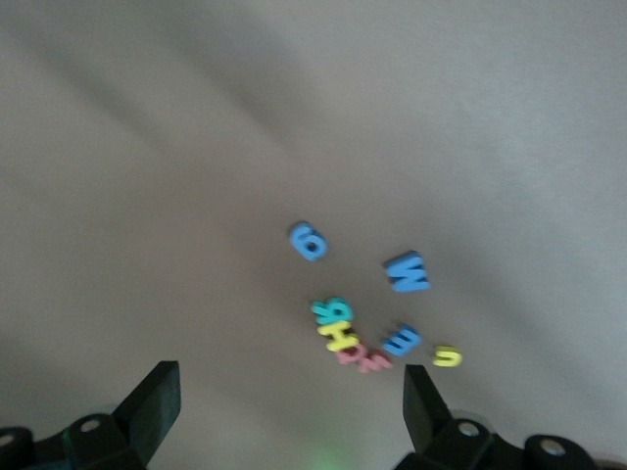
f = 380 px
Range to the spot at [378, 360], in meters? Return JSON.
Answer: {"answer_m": 0.409}
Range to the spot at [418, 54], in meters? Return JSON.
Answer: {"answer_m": 0.249}
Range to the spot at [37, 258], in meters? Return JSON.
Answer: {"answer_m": 0.365}
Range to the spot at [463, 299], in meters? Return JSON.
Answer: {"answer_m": 0.364}
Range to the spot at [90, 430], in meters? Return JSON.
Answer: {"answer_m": 0.110}
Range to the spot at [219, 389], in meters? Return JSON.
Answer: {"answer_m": 0.466}
